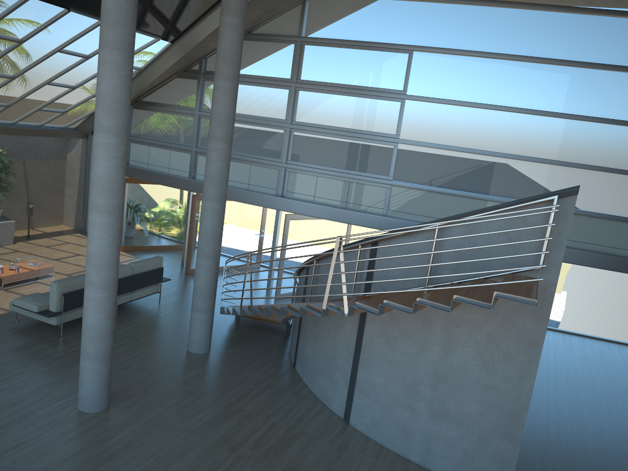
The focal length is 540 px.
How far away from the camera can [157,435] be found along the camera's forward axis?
6531mm

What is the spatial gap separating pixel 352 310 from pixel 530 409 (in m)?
4.65

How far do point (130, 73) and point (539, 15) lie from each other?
7.93 metres

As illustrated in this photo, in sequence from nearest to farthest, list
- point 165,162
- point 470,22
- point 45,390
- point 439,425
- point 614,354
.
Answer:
point 439,425 < point 45,390 < point 470,22 < point 614,354 < point 165,162

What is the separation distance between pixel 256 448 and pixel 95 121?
4272 millimetres

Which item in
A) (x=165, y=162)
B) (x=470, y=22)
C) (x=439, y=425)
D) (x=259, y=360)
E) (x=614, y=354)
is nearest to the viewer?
(x=439, y=425)

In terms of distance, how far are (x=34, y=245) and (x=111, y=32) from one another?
31.7 ft

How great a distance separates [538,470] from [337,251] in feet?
13.3

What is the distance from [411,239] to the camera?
6548 mm

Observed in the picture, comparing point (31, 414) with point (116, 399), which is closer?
point (31, 414)

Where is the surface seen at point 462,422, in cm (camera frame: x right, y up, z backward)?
(172, -217, -633)

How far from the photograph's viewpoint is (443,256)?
6284 millimetres

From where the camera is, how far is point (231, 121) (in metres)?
8.31

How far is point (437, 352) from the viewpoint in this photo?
6.42 metres

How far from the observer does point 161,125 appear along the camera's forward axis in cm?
1382

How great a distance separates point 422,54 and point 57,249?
394 inches

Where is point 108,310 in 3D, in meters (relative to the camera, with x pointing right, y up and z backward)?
(-2.50, -0.92, -6.64)

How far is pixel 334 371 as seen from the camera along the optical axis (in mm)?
7643

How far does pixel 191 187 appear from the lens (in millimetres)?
13149

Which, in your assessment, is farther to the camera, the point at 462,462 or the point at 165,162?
the point at 165,162

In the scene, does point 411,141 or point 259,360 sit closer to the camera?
point 259,360

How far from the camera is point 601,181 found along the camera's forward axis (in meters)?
10.5

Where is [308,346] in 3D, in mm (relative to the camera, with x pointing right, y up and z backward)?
(-90, -1703, -8367)
